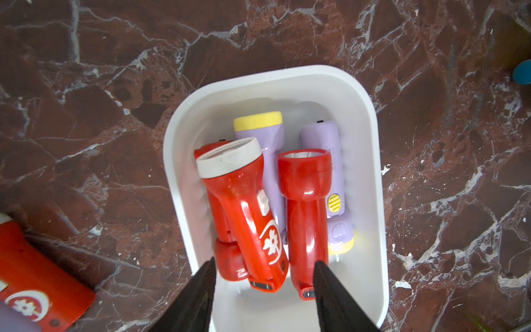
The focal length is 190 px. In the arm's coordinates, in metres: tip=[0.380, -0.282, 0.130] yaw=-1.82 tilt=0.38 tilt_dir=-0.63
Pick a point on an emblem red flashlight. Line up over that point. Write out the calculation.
Emblem red flashlight: pixel (244, 207)
Going straight down, the gripper lands at: (255, 228)
Error right in the image: about -0.009 m
Error up in the image: about 0.017 m
Image right, in the arm's axes = (cos(yaw), sin(yaw)) = (cos(-1.82), sin(-1.82)) = (-0.247, -0.969)
Image up, in the arm's axes = (-sin(yaw), cos(yaw)) = (0.969, -0.247)
Move = error right * image right + error up * image up = -0.009 * (-0.247, -0.969) + 0.017 * (0.969, -0.247) = (0.019, 0.005) m
Target = tip + move = (0.380, -0.282) + (0.019, 0.005) = (0.399, -0.277) m
Distance to move = sqrt(0.019^2 + 0.005^2) = 0.01965 m
Lined up to begin with (within 0.02 m)? 0.01965 < 0.02, so yes
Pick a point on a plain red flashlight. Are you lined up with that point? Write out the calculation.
Plain red flashlight: pixel (305, 201)
Going straight down, the gripper lands at: (255, 228)
Error right in the image: about 0.040 m
Error up in the image: about 0.017 m
Image right, in the arm's axes = (cos(yaw), sin(yaw)) = (cos(-1.82), sin(-1.82)) = (-0.247, -0.969)
Image up, in the arm's axes = (-sin(yaw), cos(yaw)) = (0.969, -0.247)
Move = error right * image right + error up * image up = 0.040 * (-0.247, -0.969) + 0.017 * (0.969, -0.247) = (0.007, -0.043) m
Target = tip + move = (0.380, -0.282) + (0.007, -0.043) = (0.387, -0.325) m
Distance to move = sqrt(0.007^2 + (-0.043)^2) = 0.044 m
Lined up (within 0.02 m)? 0.044 >= 0.02, so no
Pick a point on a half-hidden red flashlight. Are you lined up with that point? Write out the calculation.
Half-hidden red flashlight: pixel (228, 259)
Going straight down, the gripper lands at: (255, 228)
Error right in the image: about -0.023 m
Error up in the image: about -0.039 m
Image right, in the arm's axes = (cos(yaw), sin(yaw)) = (cos(-1.82), sin(-1.82)) = (-0.247, -0.969)
Image up, in the arm's axes = (-sin(yaw), cos(yaw)) = (0.969, -0.247)
Move = error right * image right + error up * image up = -0.023 * (-0.247, -0.969) + (-0.039) * (0.969, -0.247) = (-0.032, 0.032) m
Target = tip + move = (0.380, -0.282) + (-0.032, 0.032) = (0.348, -0.250) m
Distance to move = sqrt((-0.032)^2 + 0.032^2) = 0.045 m
Lined up (within 0.02 m)? 0.045 >= 0.02, so no
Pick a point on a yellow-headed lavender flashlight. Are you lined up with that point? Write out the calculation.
Yellow-headed lavender flashlight: pixel (259, 126)
Going straight down, the gripper lands at: (255, 228)
Error right in the image: about 0.005 m
Error up in the image: about 0.074 m
Image right, in the arm's axes = (cos(yaw), sin(yaw)) = (cos(-1.82), sin(-1.82)) = (-0.247, -0.969)
Image up, in the arm's axes = (-sin(yaw), cos(yaw)) = (0.969, -0.247)
Move = error right * image right + error up * image up = 0.005 * (-0.247, -0.969) + 0.074 * (0.969, -0.247) = (0.070, -0.023) m
Target = tip + move = (0.380, -0.282) + (0.070, -0.023) = (0.450, -0.305) m
Distance to move = sqrt(0.070^2 + (-0.023)^2) = 0.074 m
Lined up (within 0.02 m)? 0.074 >= 0.02, so no
